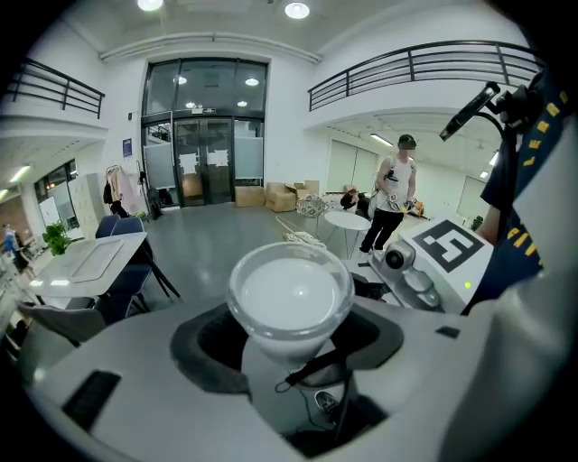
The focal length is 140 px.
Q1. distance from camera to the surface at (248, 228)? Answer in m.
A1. 2.710 metres from the camera.

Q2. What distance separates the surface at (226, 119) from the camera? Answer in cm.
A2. Maybe 309.6 centimetres.

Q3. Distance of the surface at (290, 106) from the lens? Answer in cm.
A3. Close to 336.4 centimetres.

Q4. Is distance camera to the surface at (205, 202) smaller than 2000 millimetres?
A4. no

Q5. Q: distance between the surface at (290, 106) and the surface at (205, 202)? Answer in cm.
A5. Somewhere around 396.6 centimetres.

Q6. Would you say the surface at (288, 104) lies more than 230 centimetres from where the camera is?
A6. yes

